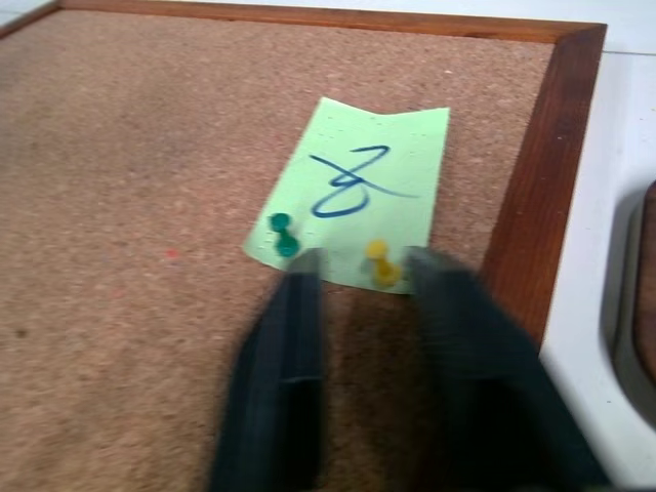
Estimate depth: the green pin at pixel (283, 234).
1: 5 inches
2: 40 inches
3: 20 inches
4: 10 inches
1
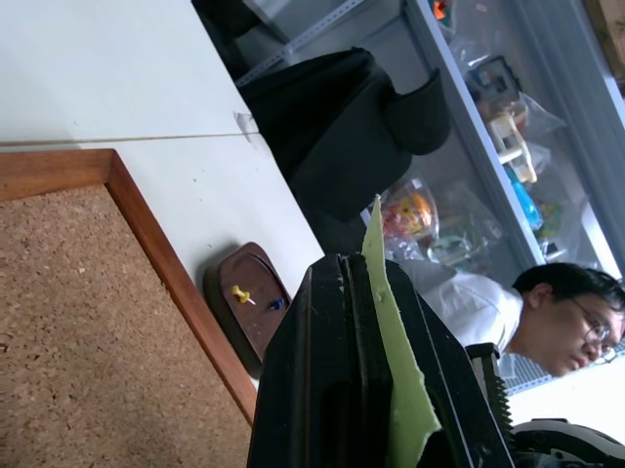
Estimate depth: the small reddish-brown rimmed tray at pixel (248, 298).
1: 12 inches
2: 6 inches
1
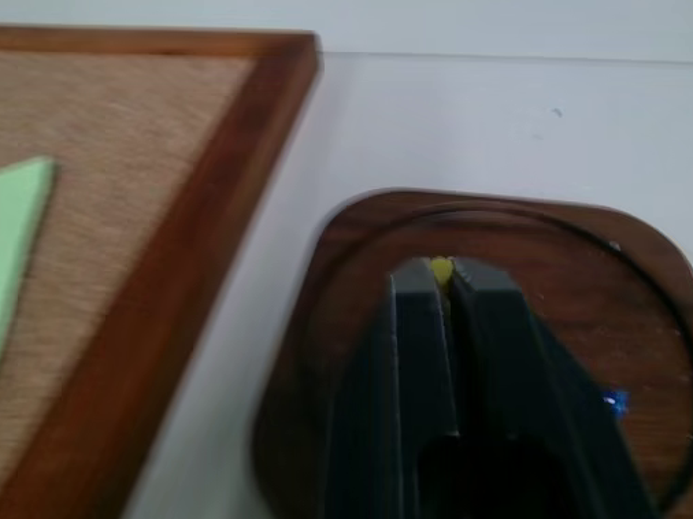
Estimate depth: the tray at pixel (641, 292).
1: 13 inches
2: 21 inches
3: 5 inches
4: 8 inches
3
